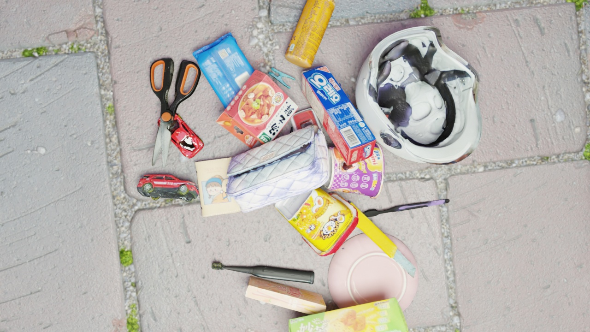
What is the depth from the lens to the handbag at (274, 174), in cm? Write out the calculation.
Edges: (226, 188), (328, 152)
Physical size across the view ≈ 20.3 cm
Size in the image = √((328 - 226)² + (188 - 152)²) = 108 px
Focal length ≈ 420 px
Distance from the camera = focal length × physical size / size in the image = 420 × 20.3 / 108 = 78.9 cm
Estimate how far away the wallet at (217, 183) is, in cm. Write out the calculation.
Edges: (213, 159), (221, 214)
Physical size across the view ≈ 11.5 cm
Size in the image = √((221 - 213)² + (214 - 159)²) = 56 px
Distance from the camera = focal length × physical size / size in the image = 420 × 11.5 / 56 = 86.2 cm
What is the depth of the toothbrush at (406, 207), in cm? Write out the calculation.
Edges: (364, 214), (449, 201)
Physical size across the view ≈ 18.1 cm
Size in the image = √((449 - 364)² + (214 - 201)²) = 86 px
Distance from the camera = focal length × physical size / size in the image = 420 × 18.1 / 86 = 88.4 cm
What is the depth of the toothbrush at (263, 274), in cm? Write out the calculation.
Edges: (211, 265), (314, 277)
Physical size across the view ≈ 21.3 cm
Size in the image = √((314 - 211)² + (277 - 265)²) = 104 px
Distance from the camera = focal length × physical size / size in the image = 420 × 21.3 / 104 = 86.0 cm
